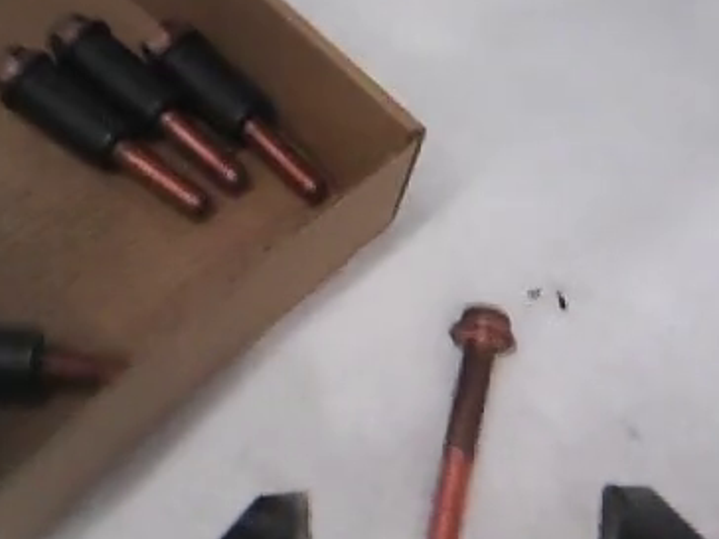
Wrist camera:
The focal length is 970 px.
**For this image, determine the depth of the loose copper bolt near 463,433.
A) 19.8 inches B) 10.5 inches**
B)

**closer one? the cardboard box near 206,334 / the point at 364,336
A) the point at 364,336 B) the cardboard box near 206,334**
B)

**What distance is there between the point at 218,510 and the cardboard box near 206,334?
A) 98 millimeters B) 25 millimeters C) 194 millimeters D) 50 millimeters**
D)

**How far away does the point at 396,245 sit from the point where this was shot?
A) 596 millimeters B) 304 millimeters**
B)

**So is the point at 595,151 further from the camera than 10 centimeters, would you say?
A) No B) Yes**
B)

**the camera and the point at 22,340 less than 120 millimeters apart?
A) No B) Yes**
A)

